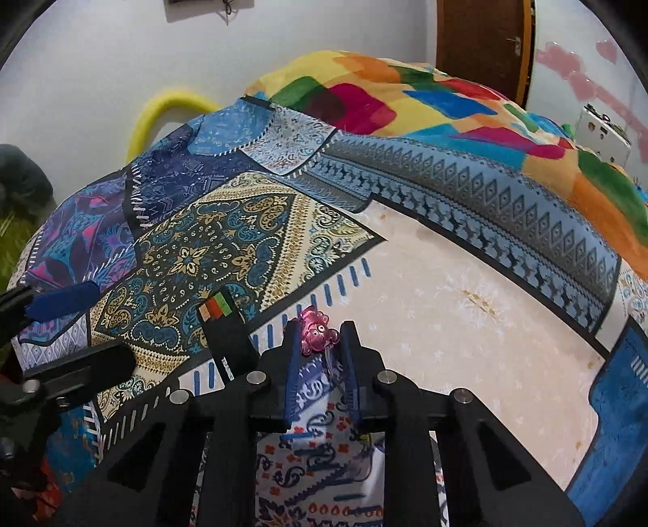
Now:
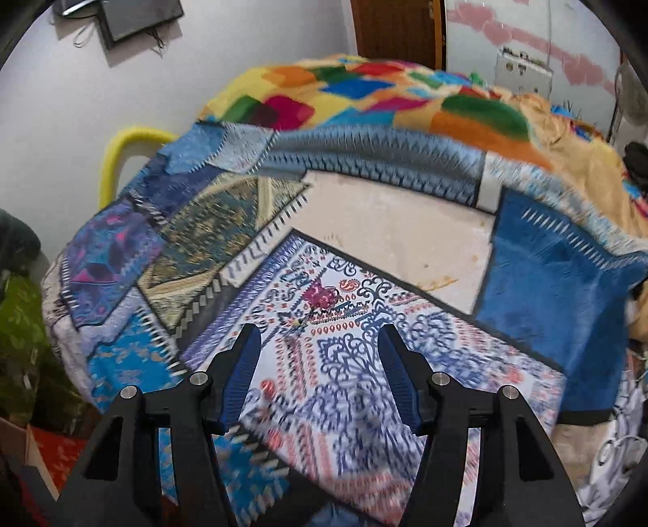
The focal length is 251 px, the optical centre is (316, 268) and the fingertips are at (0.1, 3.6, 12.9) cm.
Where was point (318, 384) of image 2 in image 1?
out of view
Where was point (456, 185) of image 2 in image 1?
[582, 299]
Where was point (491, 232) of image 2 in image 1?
[594, 379]
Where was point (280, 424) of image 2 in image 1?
out of view
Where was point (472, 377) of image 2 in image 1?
out of view
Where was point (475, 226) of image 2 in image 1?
[582, 367]
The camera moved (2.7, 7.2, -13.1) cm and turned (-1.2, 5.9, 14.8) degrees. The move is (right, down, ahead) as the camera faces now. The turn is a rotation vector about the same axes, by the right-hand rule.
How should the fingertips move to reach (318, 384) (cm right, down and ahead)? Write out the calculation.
Match in image 1: out of view, so can't triangulate
Depth ≈ 16.8 cm
Right of the camera ≈ 0.2 cm
Down from the camera ≈ 8.5 cm
From the fingertips = (right, down, depth) − fingertips = (0.2, 8.5, 16.8) − (0.1, 3.6, 12.9) = (0.1, 4.9, 3.9) cm
Between the fingers? no
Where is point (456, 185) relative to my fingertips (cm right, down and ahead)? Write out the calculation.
Match in image 1: (582, 299)
Lens distortion: too large to triangulate
Depth ≈ 26.5 cm
Right of the camera ≈ 17.5 cm
Down from the camera ≈ -10.4 cm
From the fingertips = (right, down, depth) − fingertips = (17.5, -10.4, 26.5) − (0.1, 3.6, 12.9) = (17.4, -14.0, 13.6) cm
Between the fingers? no
